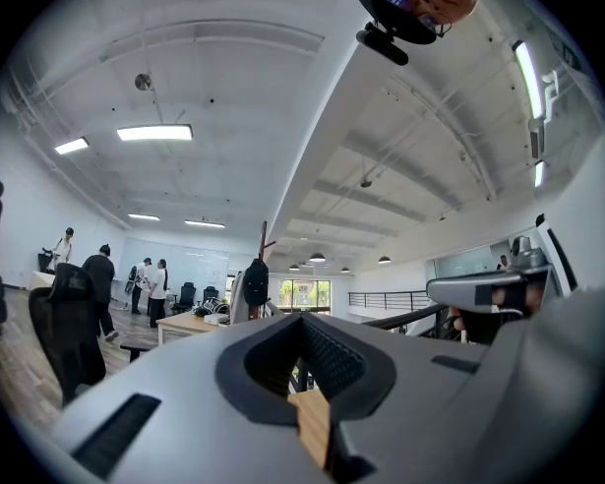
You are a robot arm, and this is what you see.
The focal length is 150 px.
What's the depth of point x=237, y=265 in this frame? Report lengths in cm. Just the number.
489.4
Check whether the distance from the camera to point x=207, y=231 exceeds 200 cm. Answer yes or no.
yes
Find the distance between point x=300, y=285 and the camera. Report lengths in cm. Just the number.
677.3
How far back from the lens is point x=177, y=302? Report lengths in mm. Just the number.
3446
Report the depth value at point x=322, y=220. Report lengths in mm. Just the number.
4799
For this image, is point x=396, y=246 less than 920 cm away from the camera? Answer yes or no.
yes
